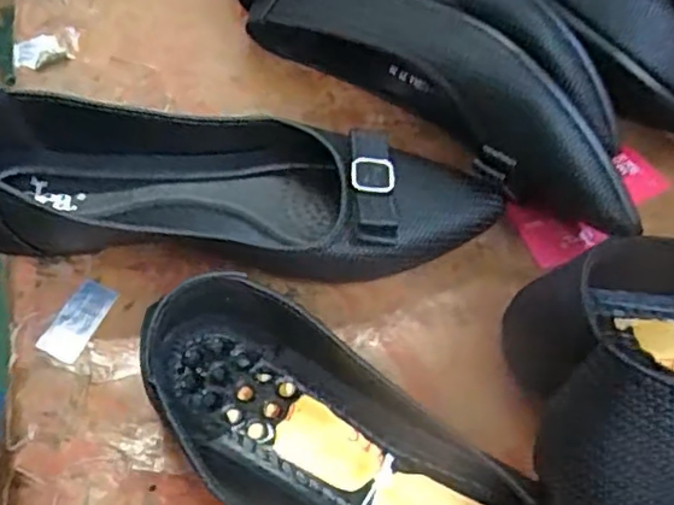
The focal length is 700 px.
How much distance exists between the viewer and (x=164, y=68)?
1.401 ft

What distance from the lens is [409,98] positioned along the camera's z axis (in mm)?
430

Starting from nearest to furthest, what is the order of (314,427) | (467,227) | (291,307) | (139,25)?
(291,307) → (314,427) → (467,227) → (139,25)

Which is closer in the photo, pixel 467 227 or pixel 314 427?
pixel 314 427

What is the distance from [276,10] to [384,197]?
0.465 ft

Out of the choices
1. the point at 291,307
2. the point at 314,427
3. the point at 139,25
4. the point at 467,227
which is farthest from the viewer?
the point at 139,25

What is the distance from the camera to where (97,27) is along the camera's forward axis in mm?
454

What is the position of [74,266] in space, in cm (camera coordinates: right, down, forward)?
(-13.2, 0.7, 34.7)

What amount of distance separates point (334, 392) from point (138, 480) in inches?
3.52

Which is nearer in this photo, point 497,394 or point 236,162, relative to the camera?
point 497,394

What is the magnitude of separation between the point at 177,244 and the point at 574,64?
222 millimetres

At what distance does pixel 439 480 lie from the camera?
289 mm

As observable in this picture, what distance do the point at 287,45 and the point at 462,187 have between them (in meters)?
0.150

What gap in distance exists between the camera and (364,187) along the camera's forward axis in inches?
12.72

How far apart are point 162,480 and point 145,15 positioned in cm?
31.7

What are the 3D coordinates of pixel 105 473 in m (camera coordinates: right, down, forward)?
(-0.097, 0.092, 0.289)

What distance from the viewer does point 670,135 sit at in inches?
16.04

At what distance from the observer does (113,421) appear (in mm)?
303

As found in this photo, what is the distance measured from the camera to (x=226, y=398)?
0.303m

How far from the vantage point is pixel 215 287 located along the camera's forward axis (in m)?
0.272

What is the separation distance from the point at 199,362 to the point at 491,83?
187 millimetres

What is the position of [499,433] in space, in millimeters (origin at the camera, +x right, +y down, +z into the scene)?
(72, 80, 310)

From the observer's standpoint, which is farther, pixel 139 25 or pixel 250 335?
pixel 139 25
